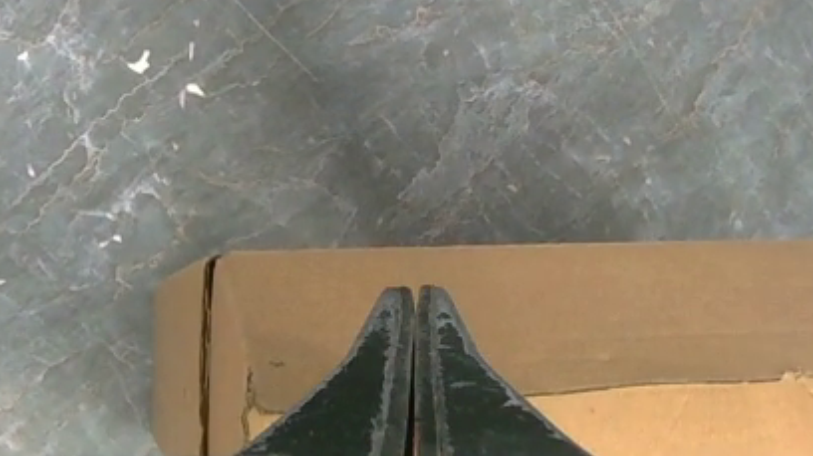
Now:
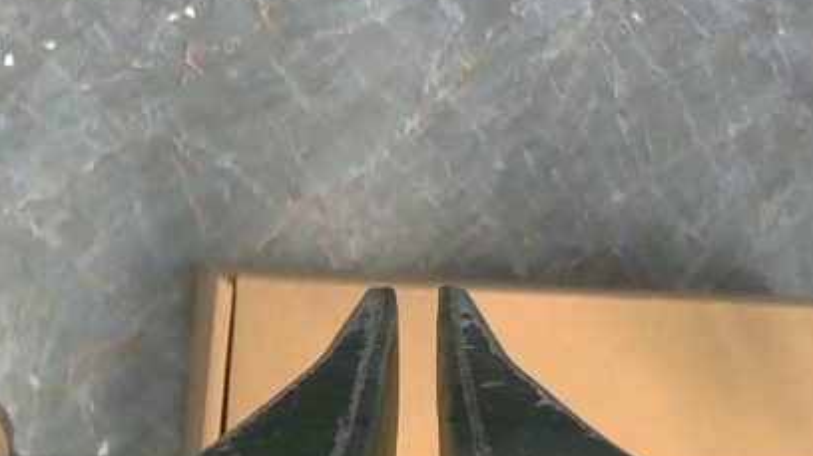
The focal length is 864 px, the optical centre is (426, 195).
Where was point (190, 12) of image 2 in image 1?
[117, 239]
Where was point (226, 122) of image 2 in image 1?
[153, 326]
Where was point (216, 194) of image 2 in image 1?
[148, 388]
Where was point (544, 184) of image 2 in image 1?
hidden
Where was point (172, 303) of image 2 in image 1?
out of view
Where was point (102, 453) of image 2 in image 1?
out of view
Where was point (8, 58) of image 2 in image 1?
out of view
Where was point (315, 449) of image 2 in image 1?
on the gripper
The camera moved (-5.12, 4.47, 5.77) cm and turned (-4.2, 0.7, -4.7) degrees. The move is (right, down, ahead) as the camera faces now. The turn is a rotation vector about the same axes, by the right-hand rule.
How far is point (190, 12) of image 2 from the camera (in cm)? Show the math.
Match in image 1: (117, 239)
Lens distortion: small
With the camera's turn undone = (117, 239) rotated by (4.2, -0.7, 4.7) degrees = (105, 150)
Disparity in y = 150 - 12 = 138 px
Pixels from centre = 150 - 195 = -45 px
Depth = (focal length * move down - pixels from centre * move ahead) / disparity = (864 * 4.47 - (-45) * 5.77) / 138 = (3862.08 - (-259.65)) / 138 = 4121.73 / 138 = 29.9 cm
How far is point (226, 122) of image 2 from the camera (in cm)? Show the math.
Match in image 1: (153, 326)
Lens distortion: small
With the camera's turn undone = (153, 326) rotated by (4.2, -0.7, 4.7) degrees = (136, 239)
Disparity in y = 239 - 122 = 117 px
Pixels from centre = 239 - 195 = 44 px
Depth = (focal length * move down - pixels from centre * move ahead) / disparity = (864 * 4.47 - 44 * 5.77) / 117 = (3862.08 - 253.88) / 117 = 3608.2 / 117 = 30.8 cm
